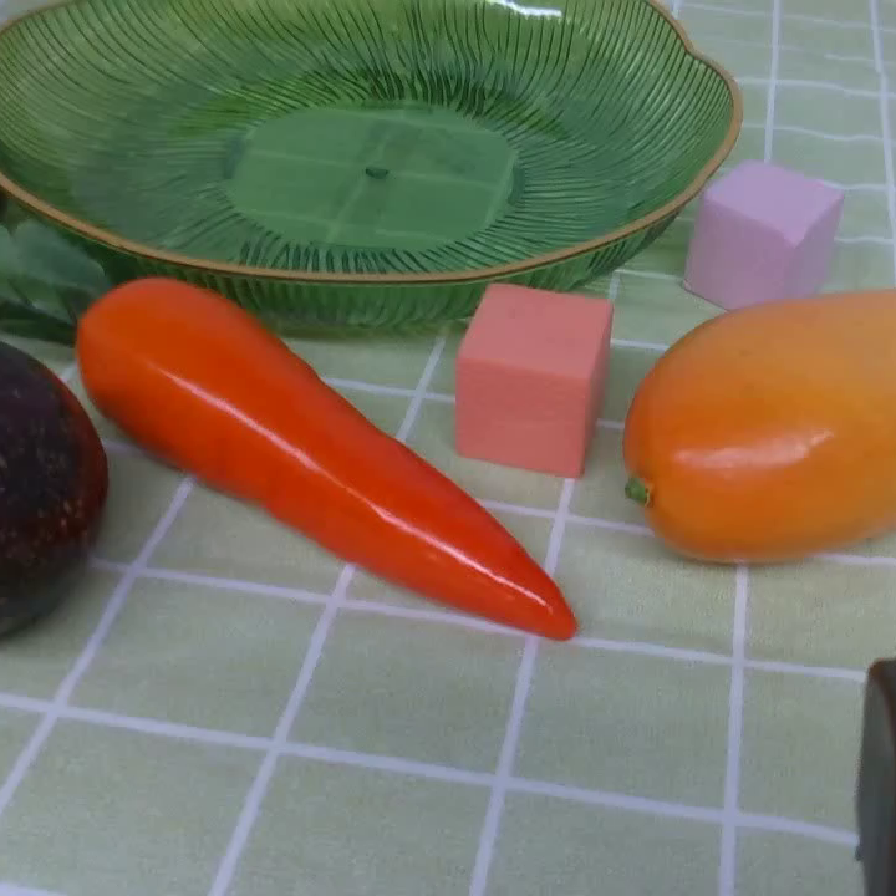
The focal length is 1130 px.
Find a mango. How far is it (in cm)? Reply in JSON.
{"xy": [826, 422], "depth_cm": 25.1}
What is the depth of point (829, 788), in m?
0.237
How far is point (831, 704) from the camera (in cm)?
25.3
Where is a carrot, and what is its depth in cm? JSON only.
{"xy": [303, 449], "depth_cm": 26.2}
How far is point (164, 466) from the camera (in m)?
0.291
